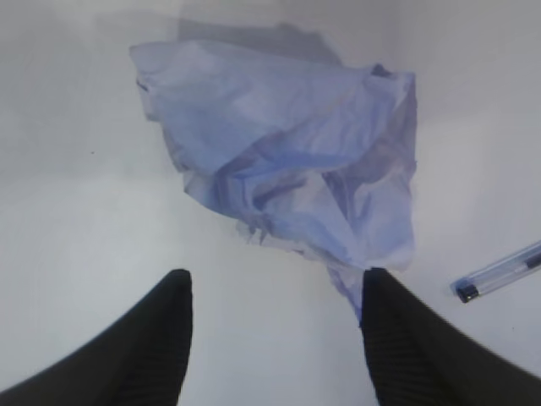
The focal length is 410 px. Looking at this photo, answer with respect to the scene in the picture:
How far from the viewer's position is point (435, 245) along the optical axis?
221 millimetres

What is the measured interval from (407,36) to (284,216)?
11.0cm

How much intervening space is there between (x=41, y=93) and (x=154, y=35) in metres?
0.056

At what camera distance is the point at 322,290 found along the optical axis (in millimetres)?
220

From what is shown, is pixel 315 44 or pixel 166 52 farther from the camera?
pixel 315 44

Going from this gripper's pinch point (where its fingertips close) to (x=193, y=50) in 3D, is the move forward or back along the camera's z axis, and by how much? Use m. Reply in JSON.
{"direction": "forward", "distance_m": 0.023}

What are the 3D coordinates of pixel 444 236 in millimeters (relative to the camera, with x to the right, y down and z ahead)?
(91, 25, 220)

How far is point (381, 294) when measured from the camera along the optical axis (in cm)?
10.1

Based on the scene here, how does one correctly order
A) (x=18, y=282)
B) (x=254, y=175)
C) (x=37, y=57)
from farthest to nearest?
1. (x=18, y=282)
2. (x=37, y=57)
3. (x=254, y=175)

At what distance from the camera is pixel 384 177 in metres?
0.206

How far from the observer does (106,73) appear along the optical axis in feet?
0.606

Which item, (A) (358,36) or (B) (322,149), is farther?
(A) (358,36)

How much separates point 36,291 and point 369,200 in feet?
0.558

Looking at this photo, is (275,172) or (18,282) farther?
(18,282)

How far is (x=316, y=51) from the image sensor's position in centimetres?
19.2

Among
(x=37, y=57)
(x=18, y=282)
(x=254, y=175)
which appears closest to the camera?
(x=254, y=175)

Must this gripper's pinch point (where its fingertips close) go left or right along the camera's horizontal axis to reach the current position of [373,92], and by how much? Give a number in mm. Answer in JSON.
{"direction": "right", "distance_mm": 32}

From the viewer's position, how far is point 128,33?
182mm

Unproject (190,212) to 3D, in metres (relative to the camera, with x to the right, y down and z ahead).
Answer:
(-0.039, 0.012, 0.203)

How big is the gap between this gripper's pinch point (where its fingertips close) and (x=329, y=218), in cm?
4.9

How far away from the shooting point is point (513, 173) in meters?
0.216

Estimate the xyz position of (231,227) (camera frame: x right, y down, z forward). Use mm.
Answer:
(-20, 20, 207)

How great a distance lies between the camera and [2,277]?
20.1 cm

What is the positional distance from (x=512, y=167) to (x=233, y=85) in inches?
6.21

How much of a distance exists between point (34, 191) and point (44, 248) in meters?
0.028

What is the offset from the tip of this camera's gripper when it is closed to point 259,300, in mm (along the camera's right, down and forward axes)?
(-8, 27, 98)

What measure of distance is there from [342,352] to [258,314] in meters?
0.053
